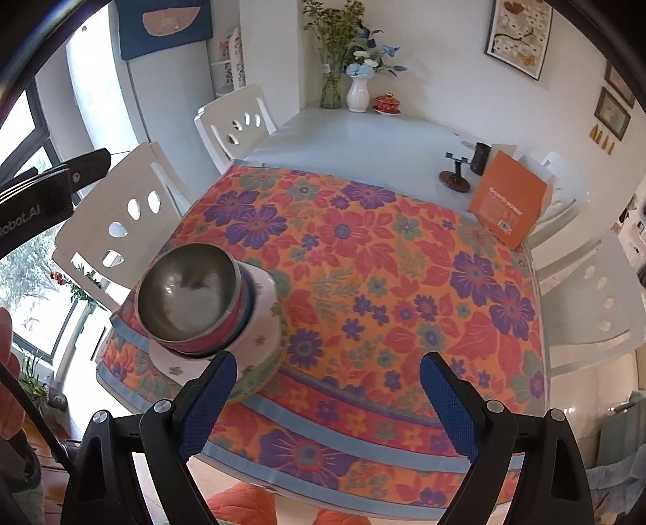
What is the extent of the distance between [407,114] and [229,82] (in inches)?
31.36

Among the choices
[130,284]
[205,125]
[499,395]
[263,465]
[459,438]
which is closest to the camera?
[459,438]

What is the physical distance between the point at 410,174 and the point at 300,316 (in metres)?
0.43

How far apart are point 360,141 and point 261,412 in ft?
2.21

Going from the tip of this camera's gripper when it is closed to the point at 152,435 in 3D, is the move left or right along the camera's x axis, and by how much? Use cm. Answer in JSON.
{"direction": "left", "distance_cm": 5.3}

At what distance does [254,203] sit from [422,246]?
1.009ft

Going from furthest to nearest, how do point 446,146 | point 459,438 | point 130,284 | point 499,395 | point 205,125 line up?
1. point 446,146
2. point 205,125
3. point 130,284
4. point 499,395
5. point 459,438

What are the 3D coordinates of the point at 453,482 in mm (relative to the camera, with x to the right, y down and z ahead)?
(152, 232, 195)

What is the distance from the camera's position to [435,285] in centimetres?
34.2

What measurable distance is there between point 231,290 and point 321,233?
211 mm

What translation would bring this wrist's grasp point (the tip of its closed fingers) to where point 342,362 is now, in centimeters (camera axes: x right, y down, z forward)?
(2.0, 5.3, 15.3)

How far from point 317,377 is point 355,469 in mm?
117

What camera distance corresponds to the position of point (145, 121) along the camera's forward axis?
1.944 ft

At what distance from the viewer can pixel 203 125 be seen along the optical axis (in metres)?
0.47

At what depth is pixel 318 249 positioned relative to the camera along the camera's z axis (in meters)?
0.37

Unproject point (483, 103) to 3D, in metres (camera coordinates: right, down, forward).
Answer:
(0.609, -0.704, 0.616)

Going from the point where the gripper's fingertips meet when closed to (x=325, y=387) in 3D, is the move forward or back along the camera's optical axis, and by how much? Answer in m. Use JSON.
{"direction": "forward", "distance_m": 0.136}

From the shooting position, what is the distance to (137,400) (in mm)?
239

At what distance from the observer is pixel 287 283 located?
1.115 ft

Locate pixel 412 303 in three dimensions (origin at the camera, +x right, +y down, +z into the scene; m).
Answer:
(0.119, 0.025, 0.326)

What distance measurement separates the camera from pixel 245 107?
0.59m

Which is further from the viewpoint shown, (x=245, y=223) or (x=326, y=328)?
(x=245, y=223)

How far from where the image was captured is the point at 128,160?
33.3 centimetres

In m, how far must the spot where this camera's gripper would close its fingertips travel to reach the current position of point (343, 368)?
0.16

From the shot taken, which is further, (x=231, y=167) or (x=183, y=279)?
(x=231, y=167)

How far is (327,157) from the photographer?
54.5cm

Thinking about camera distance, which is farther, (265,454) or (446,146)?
(446,146)
